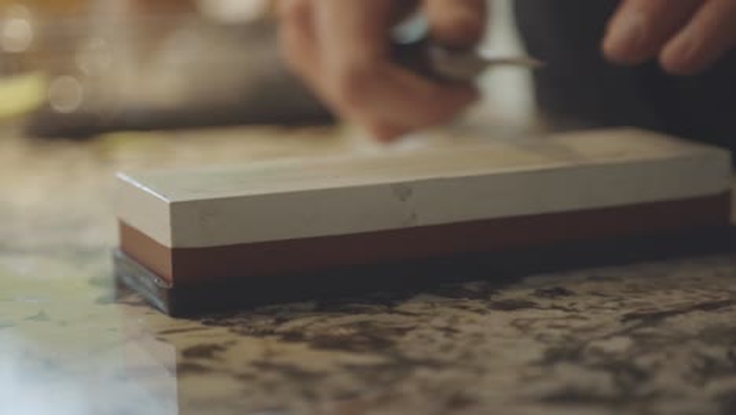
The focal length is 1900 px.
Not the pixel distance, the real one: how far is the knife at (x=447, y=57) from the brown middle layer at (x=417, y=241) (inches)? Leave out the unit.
6.0
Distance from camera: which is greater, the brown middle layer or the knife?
knife
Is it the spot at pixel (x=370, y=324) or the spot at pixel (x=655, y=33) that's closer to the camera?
spot at pixel (x=370, y=324)
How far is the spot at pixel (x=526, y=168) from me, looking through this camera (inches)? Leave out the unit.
22.1
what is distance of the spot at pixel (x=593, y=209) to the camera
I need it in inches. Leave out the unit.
22.5
